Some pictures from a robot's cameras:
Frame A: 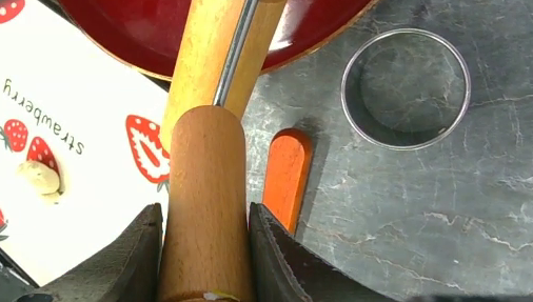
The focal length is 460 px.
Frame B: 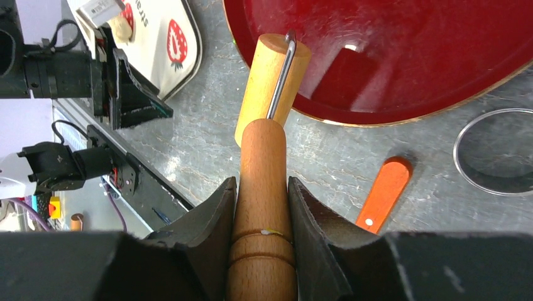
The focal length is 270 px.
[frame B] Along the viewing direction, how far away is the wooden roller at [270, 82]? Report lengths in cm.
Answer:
19.6 cm
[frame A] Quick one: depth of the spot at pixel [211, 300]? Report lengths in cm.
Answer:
10.5 cm
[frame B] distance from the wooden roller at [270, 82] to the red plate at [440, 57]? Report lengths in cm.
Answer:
13.9 cm
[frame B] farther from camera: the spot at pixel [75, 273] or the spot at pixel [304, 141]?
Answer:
the spot at pixel [304, 141]
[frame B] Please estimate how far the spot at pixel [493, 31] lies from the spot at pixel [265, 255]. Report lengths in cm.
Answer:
22.6 cm
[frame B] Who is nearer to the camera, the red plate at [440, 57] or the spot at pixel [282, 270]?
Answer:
the spot at pixel [282, 270]
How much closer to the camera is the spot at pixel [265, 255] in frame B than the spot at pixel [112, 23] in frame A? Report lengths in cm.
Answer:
22.9 cm
